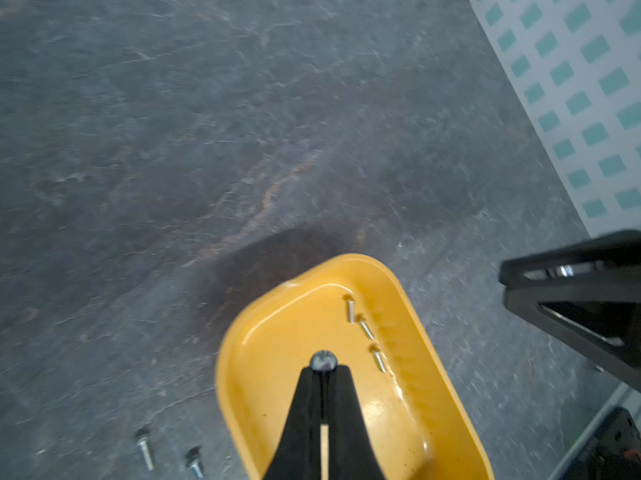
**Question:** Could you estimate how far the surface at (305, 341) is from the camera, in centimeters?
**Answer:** Estimated at 27 centimeters.

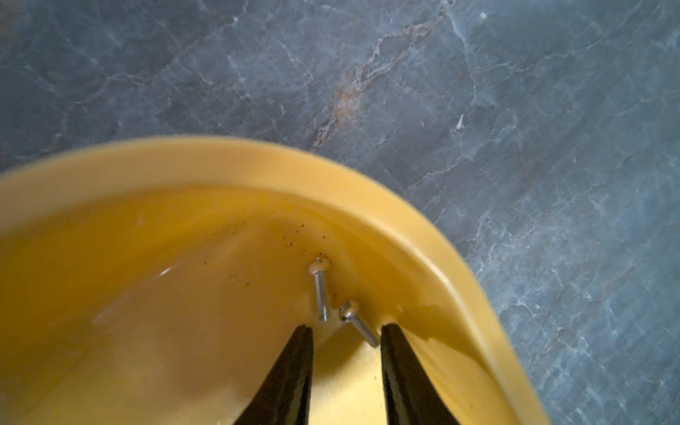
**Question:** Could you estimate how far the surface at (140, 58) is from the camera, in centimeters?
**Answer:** Estimated at 8 centimeters.

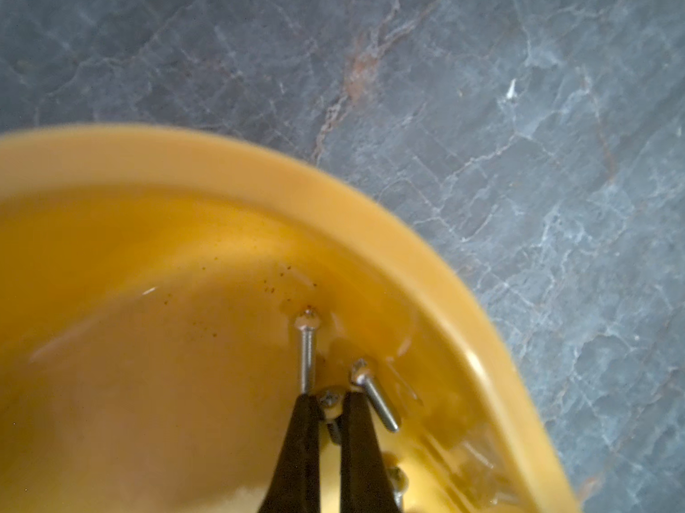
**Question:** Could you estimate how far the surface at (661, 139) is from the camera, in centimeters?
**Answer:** Estimated at 12 centimeters.

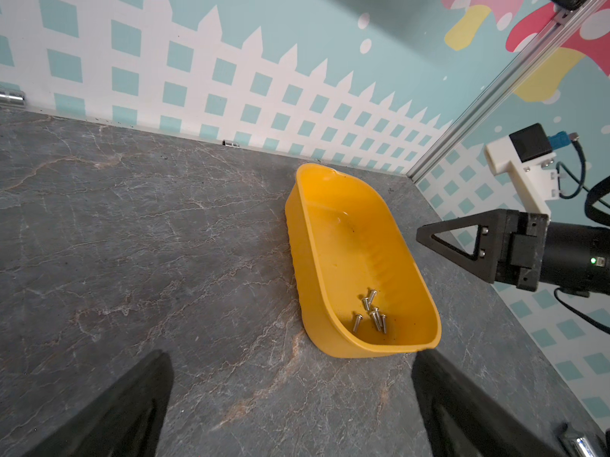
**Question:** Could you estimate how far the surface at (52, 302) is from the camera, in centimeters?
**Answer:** Estimated at 19 centimeters.

